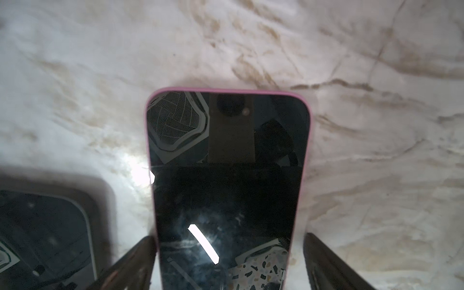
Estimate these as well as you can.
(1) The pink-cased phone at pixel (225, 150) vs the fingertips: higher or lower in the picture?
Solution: The pink-cased phone at pixel (225, 150) is higher in the picture.
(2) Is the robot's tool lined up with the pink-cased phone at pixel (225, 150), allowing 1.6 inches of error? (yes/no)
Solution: No
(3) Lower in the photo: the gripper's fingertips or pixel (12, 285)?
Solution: Pixel (12, 285) is lower in the photo.
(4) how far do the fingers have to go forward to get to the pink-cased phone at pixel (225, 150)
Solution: The pink-cased phone at pixel (225, 150): 0.5 centimetres.
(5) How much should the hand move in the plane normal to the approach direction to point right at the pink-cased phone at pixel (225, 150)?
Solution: Go 0.2 centimetres left and 5.4 centimetres up.
